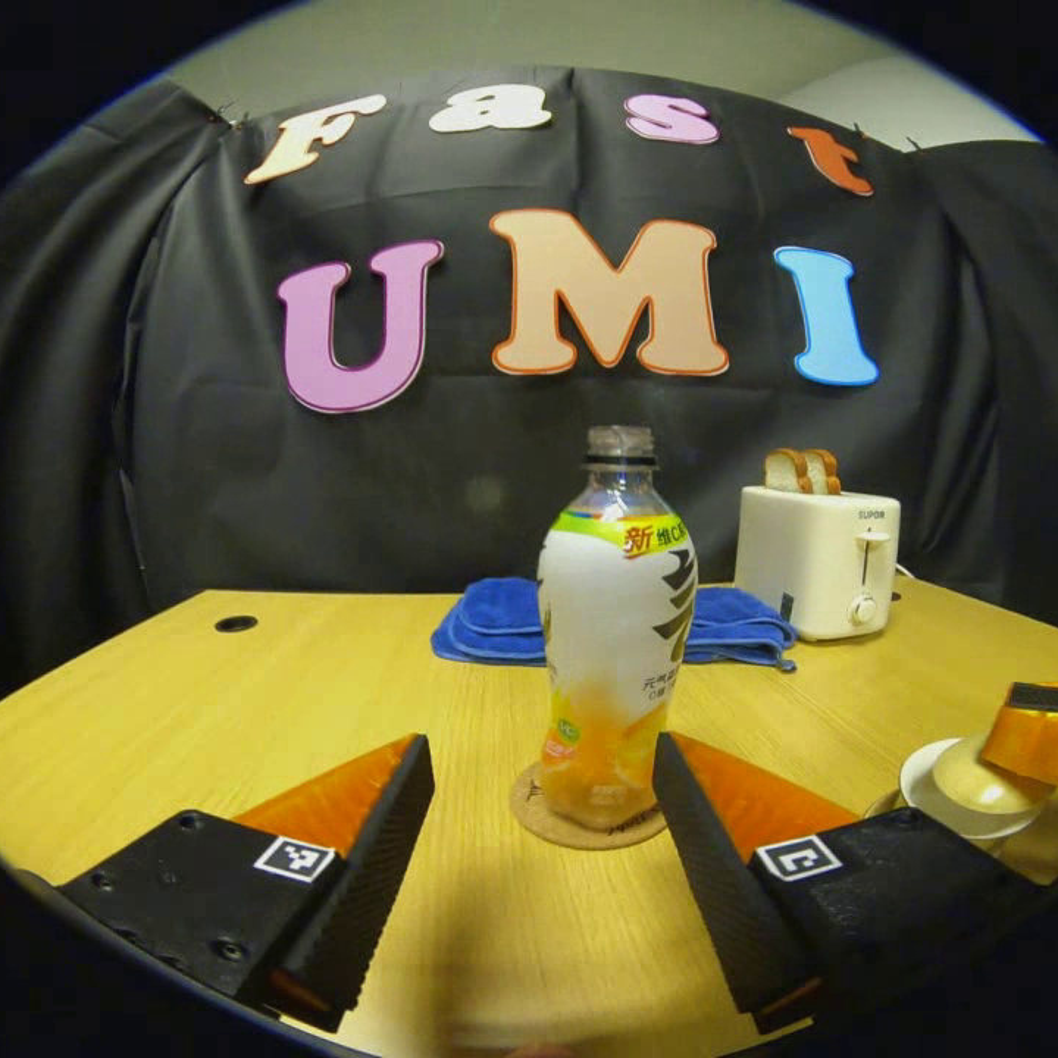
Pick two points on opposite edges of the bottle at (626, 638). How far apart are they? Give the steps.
Real size ≈ 5.1 cm
Edges: (542, 630), (685, 645)
Size in the image = √((685 - 542)² + (645 - 630)²) = 144 px
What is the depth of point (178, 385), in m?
0.534
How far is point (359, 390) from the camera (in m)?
0.617
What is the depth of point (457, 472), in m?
0.645
